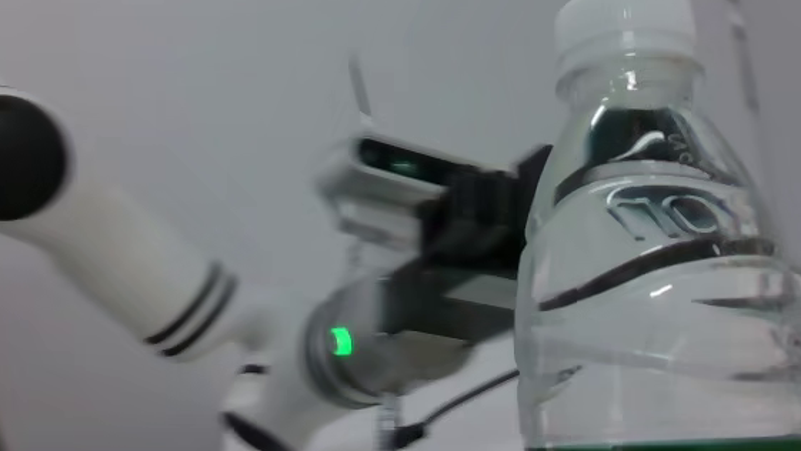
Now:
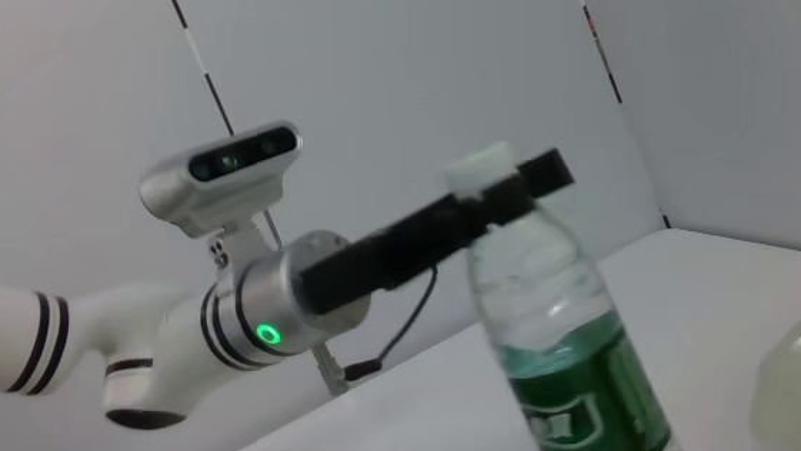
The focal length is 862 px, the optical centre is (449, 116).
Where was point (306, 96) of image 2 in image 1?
[448, 67]
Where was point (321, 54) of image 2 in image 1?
[471, 29]
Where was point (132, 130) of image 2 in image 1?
[277, 70]
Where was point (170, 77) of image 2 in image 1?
[322, 25]
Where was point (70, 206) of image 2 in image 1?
[207, 131]
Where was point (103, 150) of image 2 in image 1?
[247, 84]
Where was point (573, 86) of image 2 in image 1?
[721, 107]
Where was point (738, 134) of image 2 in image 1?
out of view
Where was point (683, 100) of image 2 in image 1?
out of view
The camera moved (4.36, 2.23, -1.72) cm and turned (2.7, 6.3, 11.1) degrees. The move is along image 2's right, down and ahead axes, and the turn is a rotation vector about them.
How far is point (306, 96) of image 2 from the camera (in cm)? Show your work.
In image 1: (448, 67)
Lens distortion: small
Corrected for the turn = (448, 67) rotated by (-2.7, -6.3, -11.1) degrees = (348, 118)
Shift in x = 348 - 306 = 42 px
Pixels from centre = 348 - 449 = -101 px
Depth = (focal length * move right - pixels from centre * move ahead) / shift = (862 * 4.36 - (-101) * (-1.72)) / 42 = (3758.32 - 173.72) / 42 = 3584.6 / 42 = 85.3 cm
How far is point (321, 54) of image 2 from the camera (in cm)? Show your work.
In image 1: (471, 29)
Lens distortion: small
Corrected for the turn = (471, 29) rotated by (-2.7, -6.3, -11.1) degrees = (363, 76)
Shift in x = 363 - 321 = 42 px
Pixels from centre = 363 - 449 = -86 px
Depth = (focal length * move right - pixels from centre * move ahead) / shift = (862 * 4.36 - (-86) * (-1.72)) / 42 = (3758.32 - 147.92) / 42 = 3610.4 / 42 = 86.0 cm
